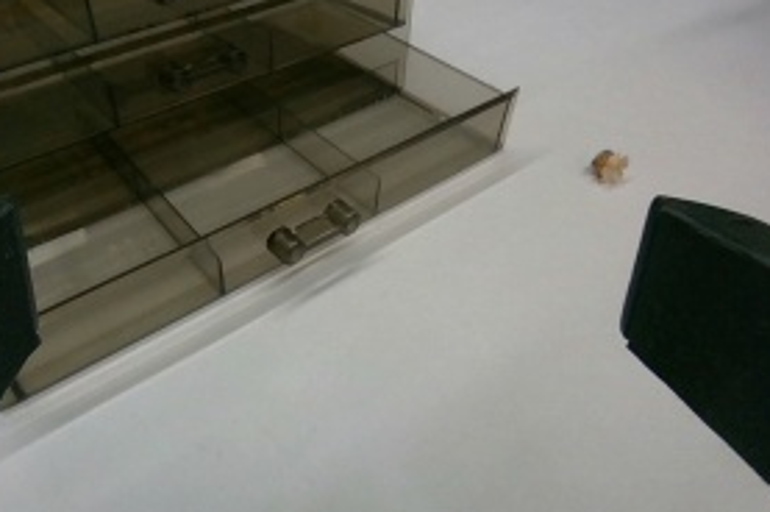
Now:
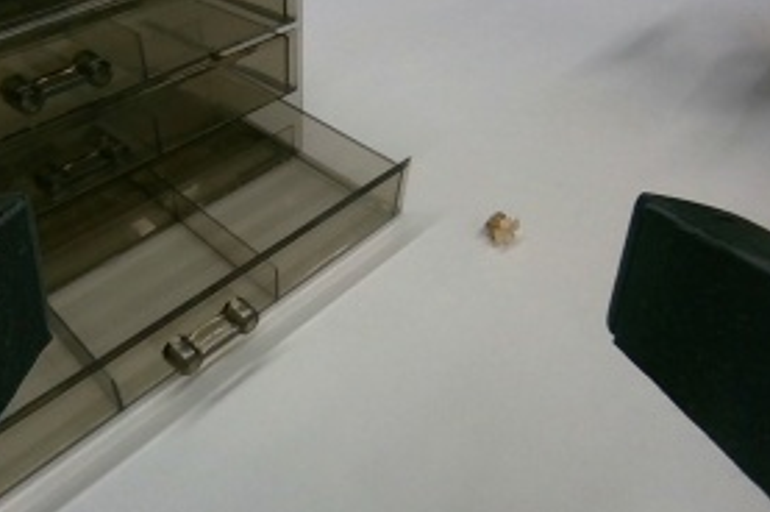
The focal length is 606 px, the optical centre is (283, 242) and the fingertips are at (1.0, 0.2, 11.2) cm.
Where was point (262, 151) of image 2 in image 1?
[364, 86]
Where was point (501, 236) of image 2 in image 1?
[608, 174]
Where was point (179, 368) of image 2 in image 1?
[281, 259]
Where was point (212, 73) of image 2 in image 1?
out of view
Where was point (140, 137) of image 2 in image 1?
[255, 48]
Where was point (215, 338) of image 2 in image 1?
[318, 233]
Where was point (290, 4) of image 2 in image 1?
out of view
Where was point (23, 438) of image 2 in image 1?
[131, 305]
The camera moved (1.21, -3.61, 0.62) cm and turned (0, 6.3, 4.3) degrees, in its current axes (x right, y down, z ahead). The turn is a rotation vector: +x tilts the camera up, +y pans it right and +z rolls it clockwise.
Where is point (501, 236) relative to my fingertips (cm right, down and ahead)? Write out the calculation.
Same point in image 1: (608, 174)
Lens distortion: small
Corrected for the turn = (608, 174) rotated by (0, -6.3, -4.3) degrees = (521, 157)
Disparity in y = 157 - 236 = -79 px
Pixels from centre = 157 - 242 = -85 px
Depth = (focal length * move down - pixels from centre * move ahead) / disparity = (606 * (-3.61) - (-85) * 0.62) / (-79) = (-2187.66 - (-52.7)) / (-79) = -2134.96 / (-79) = 27.0 cm
Right of the camera = (x - centre x) * depth / focal length = (501 - 283) * 27.0 / 606 = 9.7 cm
Down from the camera = (y - centre y) * depth / focal length = (236 - 242) * 27.0 / 606 = -0.3 cm
Offset = (right, down, depth) - fingertips = (9.7, -0.3, 27.0) - (1.0, 0.2, 11.2) = (8.7, -0.5, 15.8) cm
Between the fingers? no
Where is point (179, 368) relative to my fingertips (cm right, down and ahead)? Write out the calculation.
Same point in image 1: (281, 259)
Lens distortion: small
Corrected for the turn = (281, 259) rotated by (0, -6.3, -4.3) degrees = (215, 262)
Disparity in y = 262 - 368 = -106 px
Pixels from centre = 262 - 242 = 20 px
Depth = (focal length * move down - pixels from centre * move ahead) / disparity = (606 * (-3.61) - 20 * 0.62) / (-106) = (-2187.66 - 12.4) / (-106) = -2200.06 / (-106) = 20.8 cm
Right of the camera = (x - centre x) * depth / focal length = (179 - 283) * 20.8 / 606 = -3.6 cm
Down from the camera = (y - centre y) * depth / focal length = (368 - 242) * 20.8 / 606 = 4.3 cm
Offset = (right, down, depth) - fingertips = (-3.6, 4.3, 20.8) - (1.0, 0.2, 11.2) = (-4.6, 4.1, 9.6) cm
Between the fingers? no
